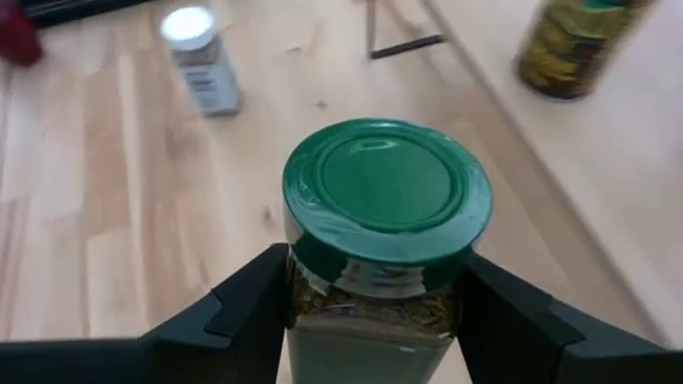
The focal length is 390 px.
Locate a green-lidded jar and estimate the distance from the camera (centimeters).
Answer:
(385, 193), 8.0 centimeters

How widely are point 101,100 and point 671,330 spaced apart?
1.768ft

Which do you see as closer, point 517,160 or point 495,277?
point 495,277

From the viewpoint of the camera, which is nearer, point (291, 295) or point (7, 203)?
point (291, 295)

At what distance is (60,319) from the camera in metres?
0.33

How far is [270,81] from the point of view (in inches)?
17.91

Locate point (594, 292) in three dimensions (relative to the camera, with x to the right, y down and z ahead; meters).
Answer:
(0.210, 0.083, 0.324)

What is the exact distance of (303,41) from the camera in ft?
1.59

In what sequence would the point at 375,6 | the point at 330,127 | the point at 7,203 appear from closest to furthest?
the point at 330,127
the point at 7,203
the point at 375,6

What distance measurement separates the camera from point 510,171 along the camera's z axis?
383 millimetres

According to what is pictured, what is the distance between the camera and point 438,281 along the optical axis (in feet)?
0.25

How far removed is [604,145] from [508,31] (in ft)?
0.33

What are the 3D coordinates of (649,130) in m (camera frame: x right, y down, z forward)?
(0.175, -0.035, 0.223)

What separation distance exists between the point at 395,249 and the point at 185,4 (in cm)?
57.9

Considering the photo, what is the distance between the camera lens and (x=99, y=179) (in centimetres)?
39.8

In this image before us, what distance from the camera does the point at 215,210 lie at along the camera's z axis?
1.229 feet

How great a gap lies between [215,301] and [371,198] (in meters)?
0.04

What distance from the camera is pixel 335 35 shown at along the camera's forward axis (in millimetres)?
488
